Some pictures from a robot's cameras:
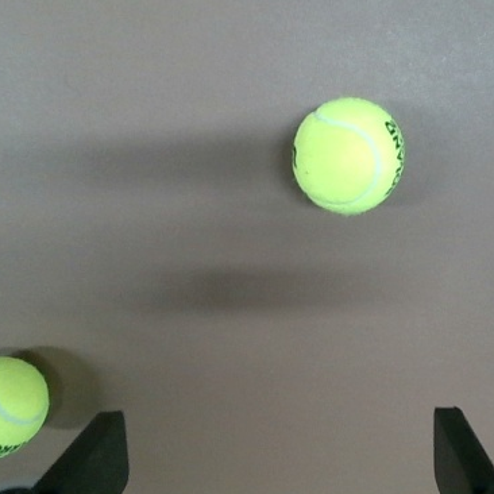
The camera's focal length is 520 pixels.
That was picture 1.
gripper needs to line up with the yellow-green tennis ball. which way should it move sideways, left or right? Right.
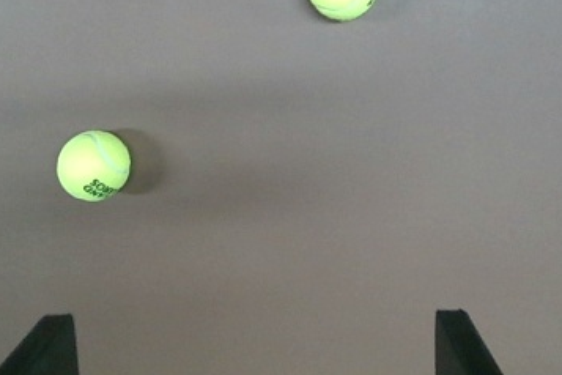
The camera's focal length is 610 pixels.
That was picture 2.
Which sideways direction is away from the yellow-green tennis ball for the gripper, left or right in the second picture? Right.
